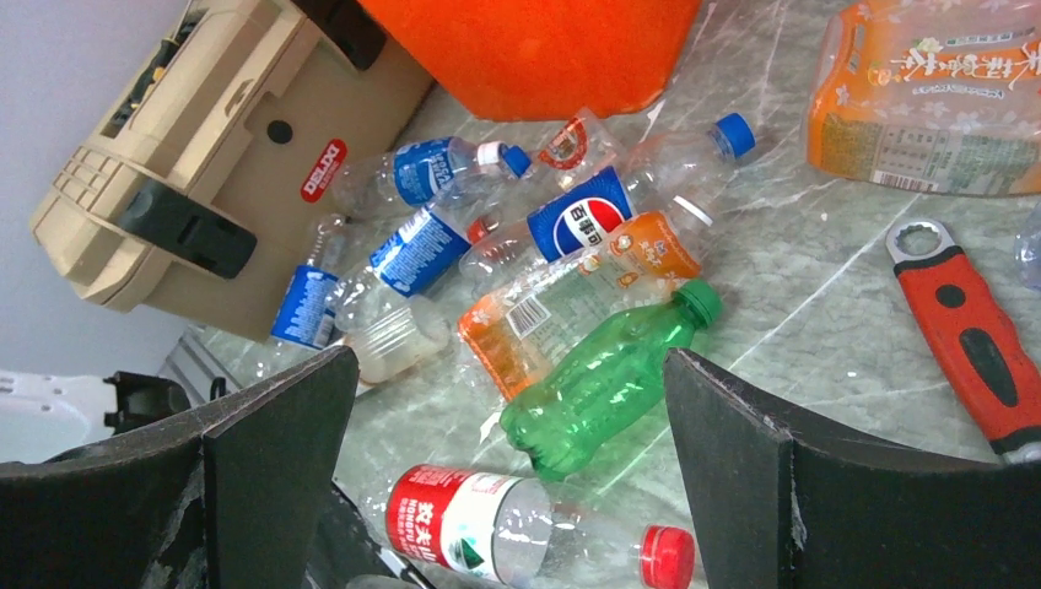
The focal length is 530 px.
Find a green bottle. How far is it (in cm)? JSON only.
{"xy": [602, 387], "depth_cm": 31.8}
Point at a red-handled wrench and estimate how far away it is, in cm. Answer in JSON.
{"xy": [966, 325], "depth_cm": 27.2}
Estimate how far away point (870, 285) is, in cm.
31.8
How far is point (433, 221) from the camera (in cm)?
46.4
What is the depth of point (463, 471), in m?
0.354
